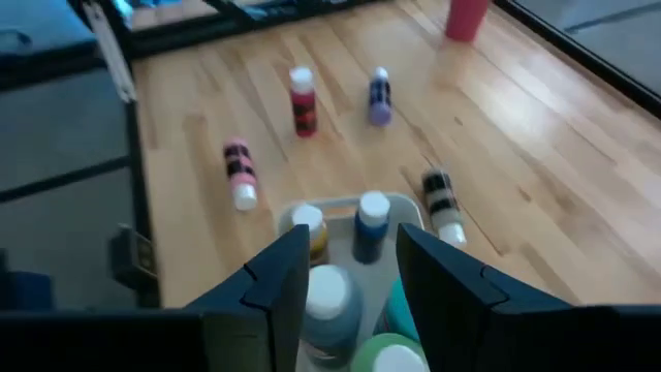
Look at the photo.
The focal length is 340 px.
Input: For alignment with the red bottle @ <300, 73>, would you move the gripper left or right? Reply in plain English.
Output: The answer is left.
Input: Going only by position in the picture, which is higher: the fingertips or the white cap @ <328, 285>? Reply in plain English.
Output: In the picture, the fingertips appear higher than the white cap @ <328, 285>.
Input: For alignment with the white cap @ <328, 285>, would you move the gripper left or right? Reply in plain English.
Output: The answer is left.
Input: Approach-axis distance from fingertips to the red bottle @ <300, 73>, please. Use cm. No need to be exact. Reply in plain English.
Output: 35 cm in the pointing direction.
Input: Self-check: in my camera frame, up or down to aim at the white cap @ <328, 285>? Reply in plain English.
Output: Shift down, then it points at the white cap @ <328, 285>.
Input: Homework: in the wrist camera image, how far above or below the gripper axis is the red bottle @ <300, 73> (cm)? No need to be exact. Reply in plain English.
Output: Offset is 4 cm up.
